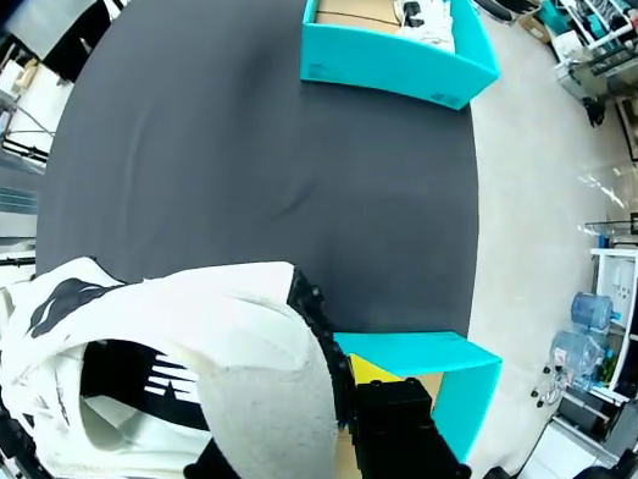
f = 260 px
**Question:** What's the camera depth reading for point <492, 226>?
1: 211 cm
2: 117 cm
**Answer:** 2: 117 cm

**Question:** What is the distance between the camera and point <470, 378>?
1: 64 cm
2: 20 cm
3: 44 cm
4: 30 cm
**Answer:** 4: 30 cm

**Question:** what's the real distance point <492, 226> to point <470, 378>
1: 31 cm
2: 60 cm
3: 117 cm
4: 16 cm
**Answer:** 3: 117 cm

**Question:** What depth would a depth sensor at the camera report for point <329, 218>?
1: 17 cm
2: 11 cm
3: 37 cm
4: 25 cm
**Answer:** 3: 37 cm

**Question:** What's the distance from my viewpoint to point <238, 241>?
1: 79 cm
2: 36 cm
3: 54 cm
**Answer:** 2: 36 cm

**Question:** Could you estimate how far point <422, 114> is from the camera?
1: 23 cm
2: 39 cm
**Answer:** 2: 39 cm

